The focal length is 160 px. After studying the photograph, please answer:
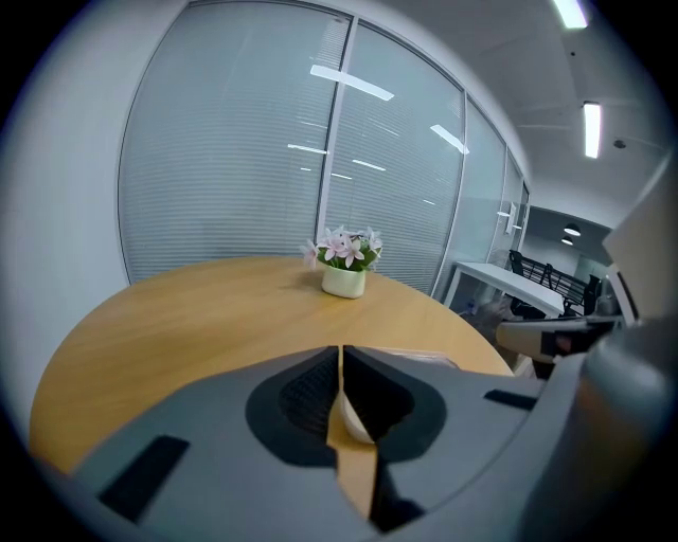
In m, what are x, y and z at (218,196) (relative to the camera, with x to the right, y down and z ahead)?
(-0.520, -0.328, 0.553)

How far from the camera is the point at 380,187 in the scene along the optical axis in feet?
2.664

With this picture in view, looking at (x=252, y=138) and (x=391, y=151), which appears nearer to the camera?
(x=252, y=138)

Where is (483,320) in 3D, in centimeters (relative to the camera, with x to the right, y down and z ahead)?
(205.2, 68.3, 179.0)

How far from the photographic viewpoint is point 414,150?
78.6 centimetres

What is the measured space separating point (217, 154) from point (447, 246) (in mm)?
1599

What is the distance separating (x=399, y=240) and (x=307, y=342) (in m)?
0.921

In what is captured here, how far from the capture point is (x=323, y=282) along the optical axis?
17.77 inches

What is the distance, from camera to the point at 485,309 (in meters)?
2.055

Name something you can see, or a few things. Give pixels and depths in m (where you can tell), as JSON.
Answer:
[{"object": "flower pot", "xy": [344, 281], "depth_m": 0.419}, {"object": "container", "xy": [415, 359]}]

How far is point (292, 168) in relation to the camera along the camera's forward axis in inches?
24.70

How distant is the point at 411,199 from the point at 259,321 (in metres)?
1.034

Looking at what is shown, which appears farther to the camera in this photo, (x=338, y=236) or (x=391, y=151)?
(x=391, y=151)

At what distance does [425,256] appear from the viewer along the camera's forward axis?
114.3 centimetres

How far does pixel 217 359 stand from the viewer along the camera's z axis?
0.609 ft

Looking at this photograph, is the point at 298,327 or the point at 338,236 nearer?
the point at 298,327

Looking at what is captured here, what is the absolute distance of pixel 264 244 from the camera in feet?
2.311

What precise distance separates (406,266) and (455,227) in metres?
0.602
